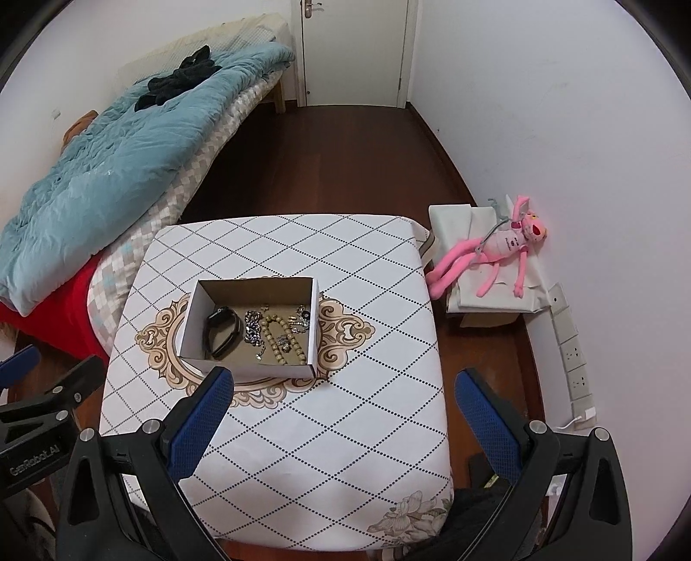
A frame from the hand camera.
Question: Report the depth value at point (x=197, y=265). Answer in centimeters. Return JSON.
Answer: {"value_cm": 44.6}

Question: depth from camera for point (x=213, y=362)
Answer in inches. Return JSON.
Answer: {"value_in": 11.6}

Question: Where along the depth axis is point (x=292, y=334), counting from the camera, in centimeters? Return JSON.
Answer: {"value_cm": 37.4}

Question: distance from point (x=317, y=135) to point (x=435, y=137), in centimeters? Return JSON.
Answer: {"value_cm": 78.4}

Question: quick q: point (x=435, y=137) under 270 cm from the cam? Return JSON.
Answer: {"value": true}

